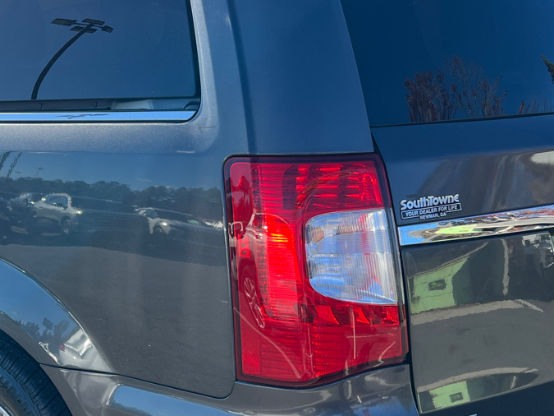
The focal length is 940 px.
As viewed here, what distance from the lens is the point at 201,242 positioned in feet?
5.92

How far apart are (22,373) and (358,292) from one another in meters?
0.84

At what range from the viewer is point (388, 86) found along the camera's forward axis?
6.18ft

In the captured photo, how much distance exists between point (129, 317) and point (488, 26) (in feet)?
3.24

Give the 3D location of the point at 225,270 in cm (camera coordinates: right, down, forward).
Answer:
(-10, 12, 178)

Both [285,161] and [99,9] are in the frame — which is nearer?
[285,161]

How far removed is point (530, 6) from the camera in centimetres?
226

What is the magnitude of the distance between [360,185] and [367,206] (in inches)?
1.6

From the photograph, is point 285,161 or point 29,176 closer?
point 285,161

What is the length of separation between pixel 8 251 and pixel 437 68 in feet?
3.34

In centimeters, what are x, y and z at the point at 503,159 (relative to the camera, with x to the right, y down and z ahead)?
(44, -9, 194)

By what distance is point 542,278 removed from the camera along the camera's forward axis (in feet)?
6.53

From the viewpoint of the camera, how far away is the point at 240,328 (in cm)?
177

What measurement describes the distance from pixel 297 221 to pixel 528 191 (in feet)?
1.69

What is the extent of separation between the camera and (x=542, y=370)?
2.01 m

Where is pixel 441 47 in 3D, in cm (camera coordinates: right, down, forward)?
(33, -33, 201)

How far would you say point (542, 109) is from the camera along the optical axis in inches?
83.4

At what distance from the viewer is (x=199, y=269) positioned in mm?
1806

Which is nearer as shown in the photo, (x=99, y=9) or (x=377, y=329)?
(x=377, y=329)

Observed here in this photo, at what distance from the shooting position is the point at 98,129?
2013 millimetres

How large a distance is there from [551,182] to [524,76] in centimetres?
26
